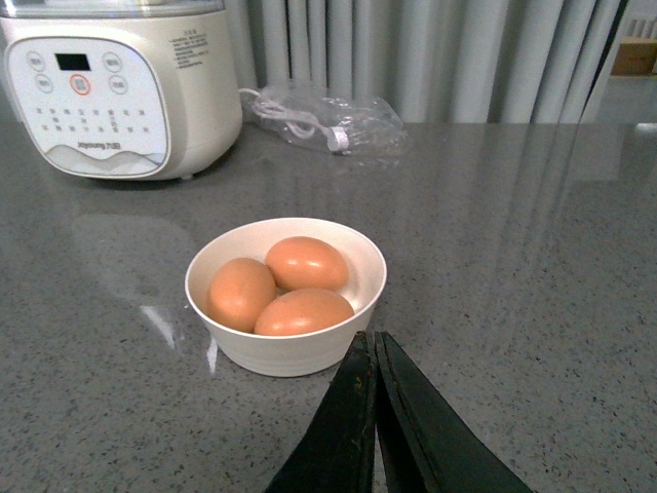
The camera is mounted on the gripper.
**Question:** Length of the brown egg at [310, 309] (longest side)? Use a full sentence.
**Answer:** The estimate for the length of the brown egg at [310, 309] is 0.050 m.

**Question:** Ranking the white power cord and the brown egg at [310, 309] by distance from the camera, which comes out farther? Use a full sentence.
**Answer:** Of the white power cord and the brown egg at [310, 309], the one farther from the camera is the white power cord.

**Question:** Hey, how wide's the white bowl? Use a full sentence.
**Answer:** The span of the white bowl from edge to edge is 0.109 m.

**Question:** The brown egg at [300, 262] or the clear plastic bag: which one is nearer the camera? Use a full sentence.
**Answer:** Checking the brown egg at [300, 262] against the clear plastic bag, the one with less depth is the brown egg.

